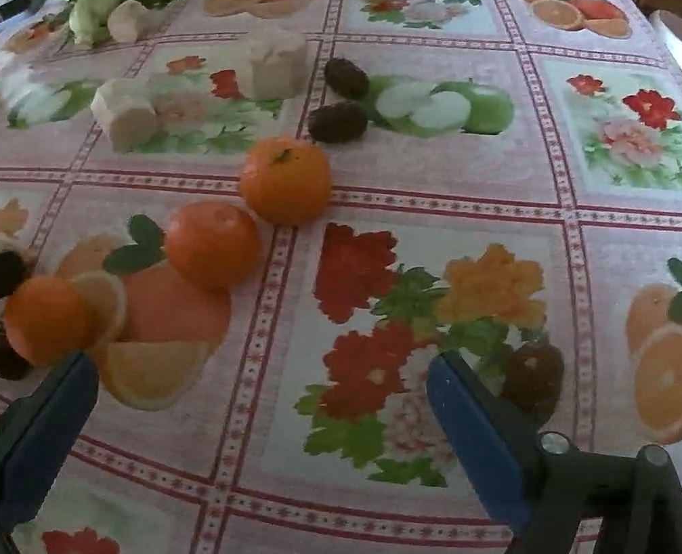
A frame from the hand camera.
the point at 68,201 z distance from camera (cm): 17
camera-nearest of the point at 152,100 and the fruit-print tablecloth located at 398,205: fruit-print tablecloth located at 398,205
closer to viewer the point at 525,22 vs the point at 40,403: point at 40,403
distance camera to the point at 355,108 (cm): 17
